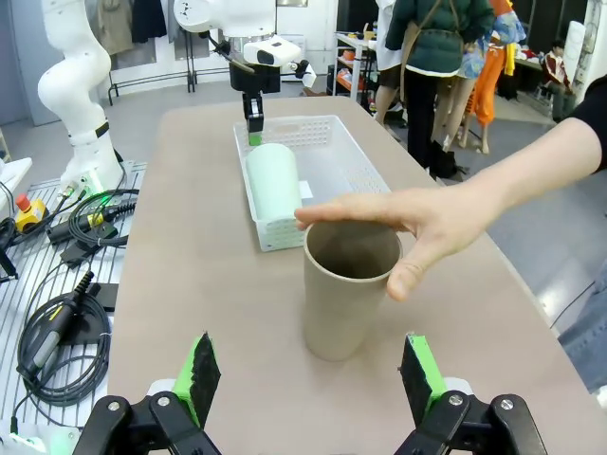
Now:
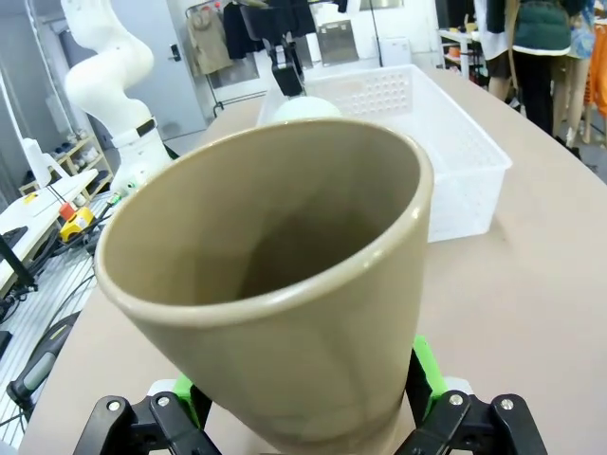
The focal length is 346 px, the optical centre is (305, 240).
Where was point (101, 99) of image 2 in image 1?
[70, 102]
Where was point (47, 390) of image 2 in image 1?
[115, 350]
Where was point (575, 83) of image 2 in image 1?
[458, 98]
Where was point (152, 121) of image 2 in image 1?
[107, 124]
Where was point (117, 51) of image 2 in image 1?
[85, 57]
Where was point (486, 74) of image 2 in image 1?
[375, 80]
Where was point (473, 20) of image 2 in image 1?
[372, 28]
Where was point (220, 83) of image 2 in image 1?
[117, 65]
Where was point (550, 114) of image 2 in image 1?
[431, 123]
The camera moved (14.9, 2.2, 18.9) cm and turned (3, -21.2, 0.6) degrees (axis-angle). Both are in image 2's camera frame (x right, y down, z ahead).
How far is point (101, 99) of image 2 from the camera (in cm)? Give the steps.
In image 1: (70, 102)
Lens distortion: too large to triangulate
Depth by eye ≈ 58.7 cm
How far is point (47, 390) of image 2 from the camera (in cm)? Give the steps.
In image 1: (115, 350)
Lens distortion: too large to triangulate
Depth by eye ≈ 22.9 cm
